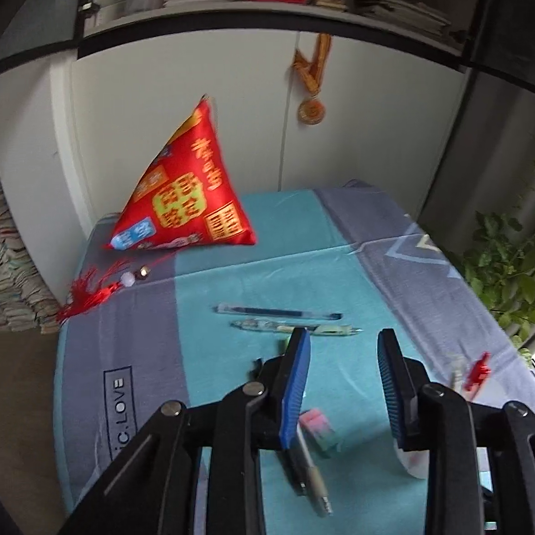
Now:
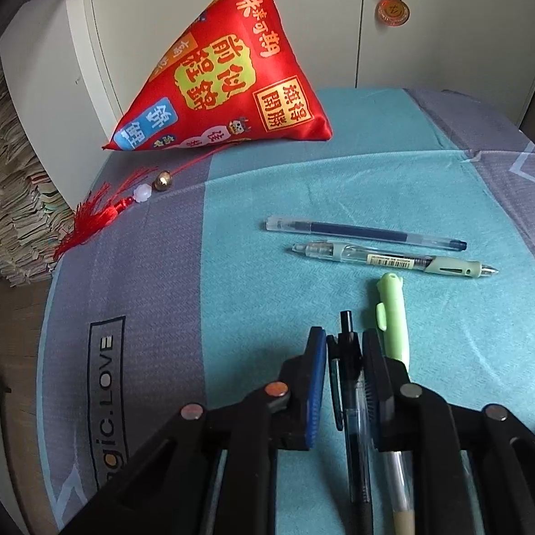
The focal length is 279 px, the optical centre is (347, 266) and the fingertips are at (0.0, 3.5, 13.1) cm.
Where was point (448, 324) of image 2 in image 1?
[329, 363]
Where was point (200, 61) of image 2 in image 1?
[169, 193]
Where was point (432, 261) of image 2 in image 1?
[317, 327]
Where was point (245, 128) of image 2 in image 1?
[198, 239]
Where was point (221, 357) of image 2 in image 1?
[199, 387]
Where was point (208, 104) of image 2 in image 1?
[175, 224]
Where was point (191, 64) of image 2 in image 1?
[164, 194]
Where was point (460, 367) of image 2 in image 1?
[336, 387]
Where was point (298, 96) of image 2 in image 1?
[233, 216]
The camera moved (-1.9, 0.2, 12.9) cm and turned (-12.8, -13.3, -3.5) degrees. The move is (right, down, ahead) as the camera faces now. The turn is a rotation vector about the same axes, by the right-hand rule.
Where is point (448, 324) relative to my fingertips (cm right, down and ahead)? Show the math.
Same point in image 1: (329, 363)
Lens distortion: too large to triangulate
Depth ~ 16.1 cm
Right of the camera ~ 6.2 cm
Down from the camera ~ 3.6 cm
Offset = (right, down, depth) - fingertips = (6.2, 3.6, 16.1) - (0.0, 3.5, 13.1) = (6.2, 0.1, 3.0) cm
Between the fingers? no
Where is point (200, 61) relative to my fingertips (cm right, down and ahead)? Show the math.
Same point in image 1: (169, 193)
Lens distortion: too large to triangulate
Depth ~ 14.9 cm
Right of the camera ~ -11.4 cm
Down from the camera ~ -15.8 cm
Offset = (right, down, depth) - fingertips = (-11.4, -15.8, 14.9) - (0.0, 3.5, 13.1) = (-11.4, -19.3, 1.8) cm
Between the fingers? no
